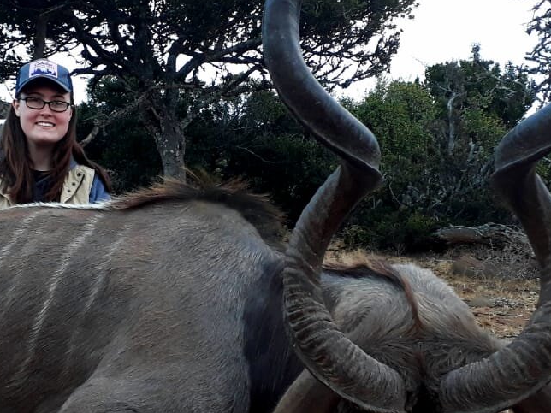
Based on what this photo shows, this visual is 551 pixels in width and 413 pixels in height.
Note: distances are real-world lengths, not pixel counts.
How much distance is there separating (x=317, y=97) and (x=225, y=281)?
46.1 inches

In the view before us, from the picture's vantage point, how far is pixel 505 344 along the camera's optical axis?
261 centimetres

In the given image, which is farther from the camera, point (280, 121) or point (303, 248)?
point (280, 121)

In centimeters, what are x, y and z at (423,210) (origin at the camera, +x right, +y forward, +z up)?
(228, 1088, -6)

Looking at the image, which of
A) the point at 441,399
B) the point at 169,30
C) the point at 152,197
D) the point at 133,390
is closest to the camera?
the point at 441,399

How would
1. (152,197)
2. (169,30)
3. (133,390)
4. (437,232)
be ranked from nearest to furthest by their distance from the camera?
(133,390) < (152,197) < (437,232) < (169,30)

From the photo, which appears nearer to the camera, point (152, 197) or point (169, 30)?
point (152, 197)

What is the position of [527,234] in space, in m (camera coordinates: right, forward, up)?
(0.84, 2.38, -0.09)

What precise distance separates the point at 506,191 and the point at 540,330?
17.6 inches

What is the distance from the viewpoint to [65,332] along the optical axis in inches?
124

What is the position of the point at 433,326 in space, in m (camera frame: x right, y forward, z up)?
(0.58, 2.59, -0.44)

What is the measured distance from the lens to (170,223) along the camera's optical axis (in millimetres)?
3407

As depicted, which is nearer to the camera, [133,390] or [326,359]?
[326,359]

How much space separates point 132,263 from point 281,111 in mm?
10655

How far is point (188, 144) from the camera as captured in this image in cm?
1295

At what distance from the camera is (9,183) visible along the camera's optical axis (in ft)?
14.2

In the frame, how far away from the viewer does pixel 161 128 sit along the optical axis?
12.0 metres

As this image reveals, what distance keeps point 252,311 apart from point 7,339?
3.93 feet

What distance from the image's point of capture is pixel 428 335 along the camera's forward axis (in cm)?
254

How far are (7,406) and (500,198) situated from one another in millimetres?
2375

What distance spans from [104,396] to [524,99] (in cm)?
923

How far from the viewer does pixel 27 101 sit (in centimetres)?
436

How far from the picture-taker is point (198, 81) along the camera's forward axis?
1306 cm
